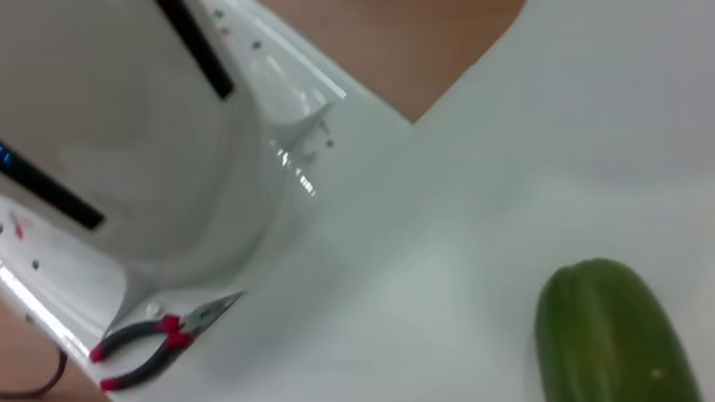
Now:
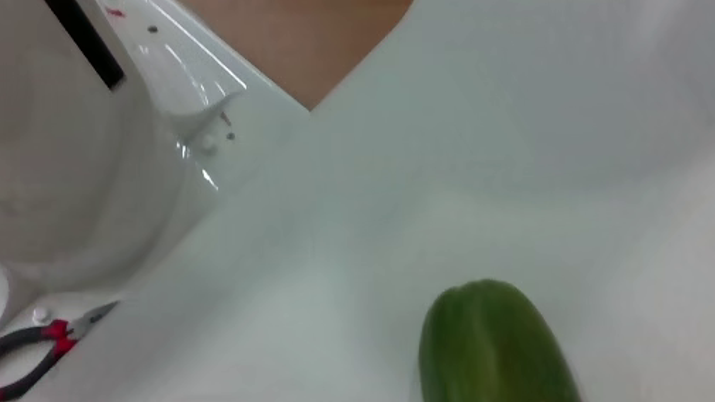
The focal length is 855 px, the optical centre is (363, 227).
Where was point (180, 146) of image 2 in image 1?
[282, 153]
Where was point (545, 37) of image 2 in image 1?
[652, 39]
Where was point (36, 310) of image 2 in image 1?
[150, 305]
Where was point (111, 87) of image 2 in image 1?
[222, 97]
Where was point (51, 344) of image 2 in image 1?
[164, 337]
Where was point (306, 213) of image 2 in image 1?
[426, 201]
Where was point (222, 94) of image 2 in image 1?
[321, 103]
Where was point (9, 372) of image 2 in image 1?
[126, 362]
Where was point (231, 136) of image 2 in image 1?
[330, 143]
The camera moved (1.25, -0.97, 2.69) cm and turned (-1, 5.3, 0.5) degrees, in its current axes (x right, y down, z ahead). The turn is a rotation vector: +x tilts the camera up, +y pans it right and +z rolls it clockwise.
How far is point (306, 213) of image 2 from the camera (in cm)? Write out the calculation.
Same point in image 1: (426, 201)
Lens distortion: small
Corrected for the turn = (426, 201) rotated by (1, -5.3, -0.5) degrees = (347, 186)
Disparity in x = 347 - 306 = 41 px
Pixels from centre = 347 - 363 = -16 px
Depth = (focal length * move right - pixels from centre * move ahead) / disparity = (855 * 1.25 - (-16) * 2.69) / 41 = (1068.75 - (-43.04)) / 41 = 1111.79 / 41 = 27.1 cm
